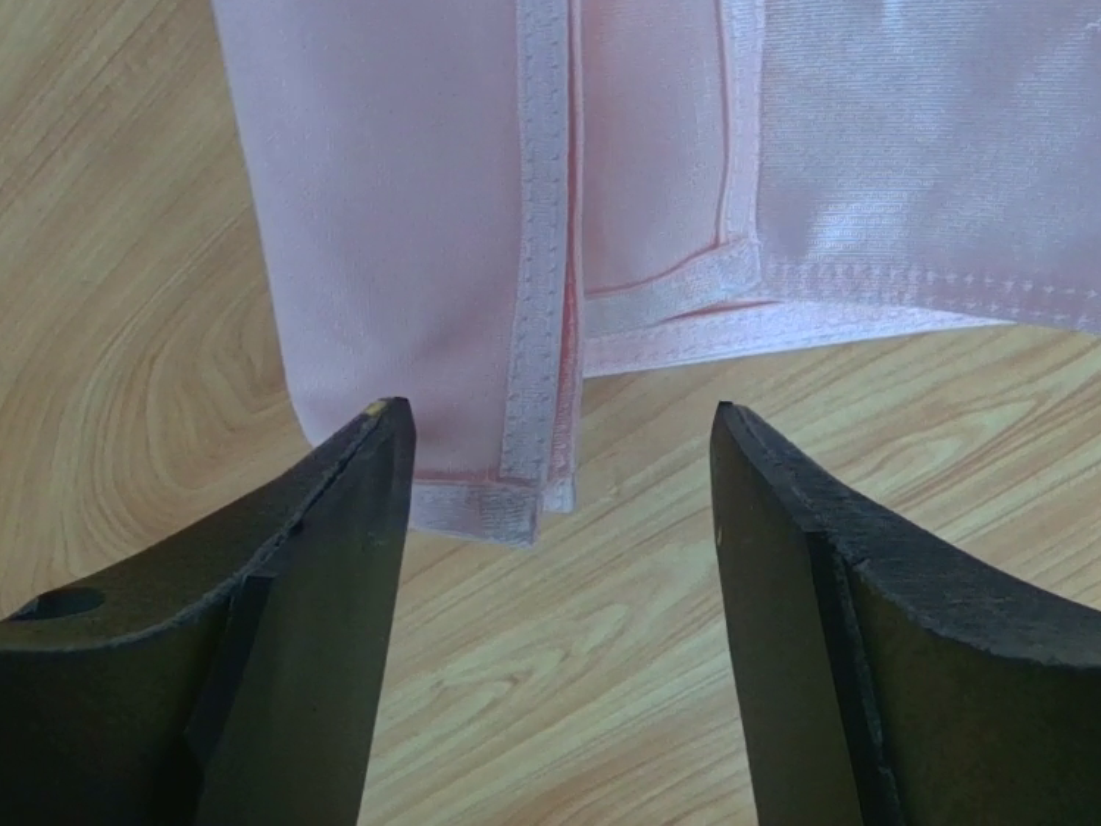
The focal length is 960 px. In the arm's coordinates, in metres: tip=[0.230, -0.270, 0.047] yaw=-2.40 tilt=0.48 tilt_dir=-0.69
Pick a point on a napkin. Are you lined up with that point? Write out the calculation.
Napkin: pixel (938, 33)
Where the gripper would land: (562, 425)
Gap right in the image ≈ 0.056 m
Gap up in the image ≈ 0.058 m
Image right, in the arm's axes = (cos(yaw), sin(yaw)) = (cos(-2.40), sin(-2.40)) = (-0.737, -0.675)
Image up, in the arm's axes = (-sin(yaw), cos(yaw)) = (0.675, -0.737)
Move = gap right × image right + gap up × image up = 0.056 × (-0.737, -0.675) + 0.058 × (0.675, -0.737) = (-0.002, -0.081) m
Target = tip + move = (0.230, -0.270) + (-0.002, -0.081) = (0.228, -0.351) m
Distance to move = √((-0.002)² + (-0.081)²) = 0.081 m
Lined up (within 0.02 m)? 0.081 ≥ 0.02, so no
